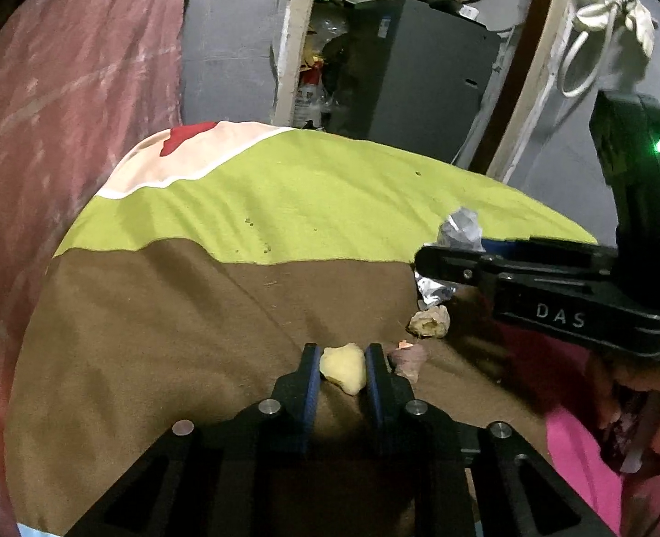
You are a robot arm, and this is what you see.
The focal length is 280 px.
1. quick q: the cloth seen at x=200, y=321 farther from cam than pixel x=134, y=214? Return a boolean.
false
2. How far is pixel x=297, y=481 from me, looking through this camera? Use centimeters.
About 7.4 centimeters from the camera.
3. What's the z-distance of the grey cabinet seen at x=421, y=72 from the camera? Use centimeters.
Close to 81.6 centimeters.
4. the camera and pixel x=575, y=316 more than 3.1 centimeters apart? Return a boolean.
true
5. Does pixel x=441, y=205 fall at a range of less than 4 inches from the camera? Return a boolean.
false
